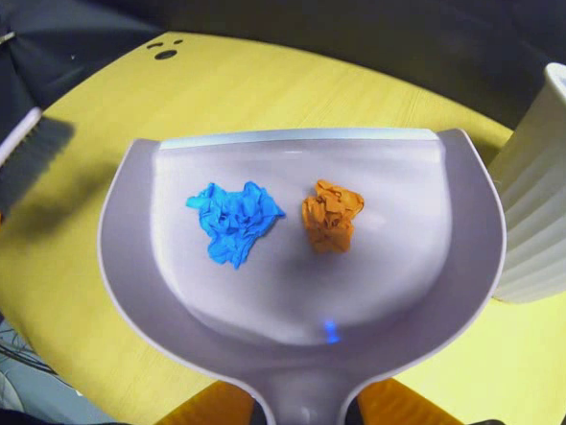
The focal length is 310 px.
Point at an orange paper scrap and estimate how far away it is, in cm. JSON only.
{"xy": [331, 214], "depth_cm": 16.1}
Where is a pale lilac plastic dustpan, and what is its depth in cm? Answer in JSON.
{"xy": [302, 260], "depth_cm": 15.6}
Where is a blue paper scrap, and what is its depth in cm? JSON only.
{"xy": [233, 220], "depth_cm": 16.2}
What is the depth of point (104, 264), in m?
0.121
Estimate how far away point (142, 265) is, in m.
0.144
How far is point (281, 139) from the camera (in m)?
0.164
